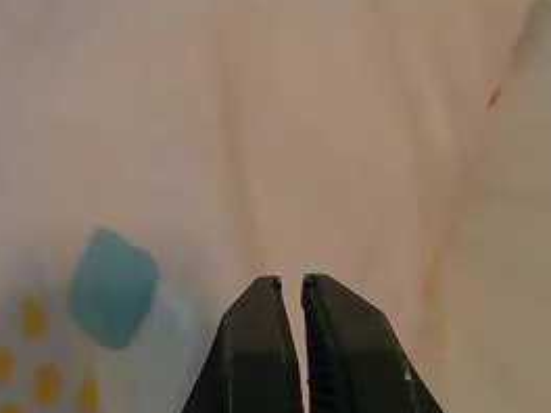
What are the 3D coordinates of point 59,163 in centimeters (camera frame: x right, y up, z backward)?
(-5.7, 1.1, -21.8)

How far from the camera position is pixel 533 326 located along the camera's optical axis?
328 mm

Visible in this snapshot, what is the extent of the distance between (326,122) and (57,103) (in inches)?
3.16

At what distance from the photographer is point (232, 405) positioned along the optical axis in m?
0.082

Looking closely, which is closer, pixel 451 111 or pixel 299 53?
pixel 299 53

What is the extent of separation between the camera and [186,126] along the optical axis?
233 mm

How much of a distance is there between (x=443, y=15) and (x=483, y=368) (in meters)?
0.132

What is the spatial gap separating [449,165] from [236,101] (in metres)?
0.094

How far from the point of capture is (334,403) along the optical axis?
0.085 m

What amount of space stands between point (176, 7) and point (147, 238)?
75 mm

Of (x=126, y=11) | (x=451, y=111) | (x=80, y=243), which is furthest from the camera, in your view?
(x=451, y=111)

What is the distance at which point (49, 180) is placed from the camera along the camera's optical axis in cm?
21.5

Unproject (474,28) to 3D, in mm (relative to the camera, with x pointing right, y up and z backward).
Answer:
(75, 67, -324)

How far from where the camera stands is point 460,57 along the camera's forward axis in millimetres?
312

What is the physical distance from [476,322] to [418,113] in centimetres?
9.5

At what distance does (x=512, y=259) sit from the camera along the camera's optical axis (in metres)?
0.339

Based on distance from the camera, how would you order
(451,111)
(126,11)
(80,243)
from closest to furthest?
(80,243) → (126,11) → (451,111)

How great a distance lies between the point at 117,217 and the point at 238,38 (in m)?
0.070

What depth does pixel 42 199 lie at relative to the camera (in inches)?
8.37

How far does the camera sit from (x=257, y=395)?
8.3cm

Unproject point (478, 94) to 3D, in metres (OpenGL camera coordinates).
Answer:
(0.076, 0.042, -0.323)

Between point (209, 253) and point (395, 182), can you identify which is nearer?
point (209, 253)

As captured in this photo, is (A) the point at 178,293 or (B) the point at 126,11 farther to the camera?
(B) the point at 126,11
